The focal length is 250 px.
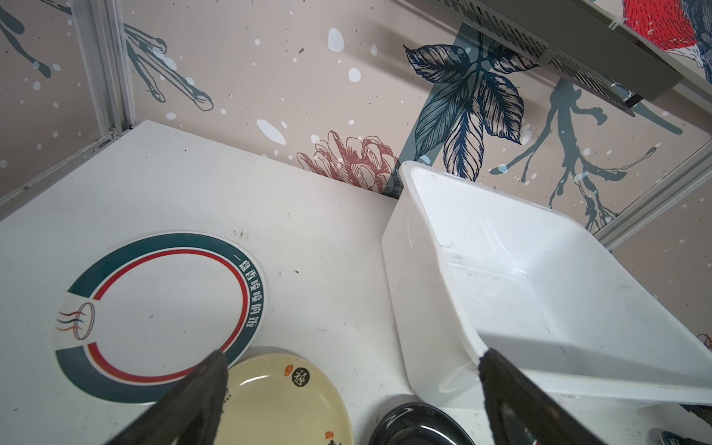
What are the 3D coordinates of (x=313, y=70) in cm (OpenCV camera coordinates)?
(-7.8, -26.2, 46.1)

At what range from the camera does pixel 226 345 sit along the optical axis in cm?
26.8

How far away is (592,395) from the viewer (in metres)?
0.220

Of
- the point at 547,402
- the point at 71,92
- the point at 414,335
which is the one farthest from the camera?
the point at 71,92

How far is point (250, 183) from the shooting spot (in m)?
0.460

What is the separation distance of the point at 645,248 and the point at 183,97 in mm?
1118

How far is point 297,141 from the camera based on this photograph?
1.763ft

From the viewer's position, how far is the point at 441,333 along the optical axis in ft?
0.837

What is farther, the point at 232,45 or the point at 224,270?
the point at 232,45

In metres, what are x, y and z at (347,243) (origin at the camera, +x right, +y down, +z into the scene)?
(-0.015, 0.034, 0.448)

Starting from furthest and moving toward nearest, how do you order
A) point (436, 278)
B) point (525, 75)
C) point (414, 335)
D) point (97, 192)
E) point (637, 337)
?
point (525, 75) > point (637, 337) > point (97, 192) > point (414, 335) > point (436, 278)

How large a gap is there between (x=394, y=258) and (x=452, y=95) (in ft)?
1.112

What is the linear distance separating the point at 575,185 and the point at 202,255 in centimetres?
83.1

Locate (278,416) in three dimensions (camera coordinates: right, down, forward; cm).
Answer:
(-7.5, 17.6, 25.0)

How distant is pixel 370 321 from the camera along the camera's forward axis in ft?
1.178

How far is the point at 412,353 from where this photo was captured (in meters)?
0.306

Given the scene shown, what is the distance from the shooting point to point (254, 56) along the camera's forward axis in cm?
44.0

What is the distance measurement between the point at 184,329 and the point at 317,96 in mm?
414

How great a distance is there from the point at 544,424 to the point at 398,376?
286 millimetres

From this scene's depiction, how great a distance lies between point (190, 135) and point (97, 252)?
0.278 m

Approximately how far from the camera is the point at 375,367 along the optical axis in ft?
1.042

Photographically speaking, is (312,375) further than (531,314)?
No

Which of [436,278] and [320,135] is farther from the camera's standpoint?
[320,135]
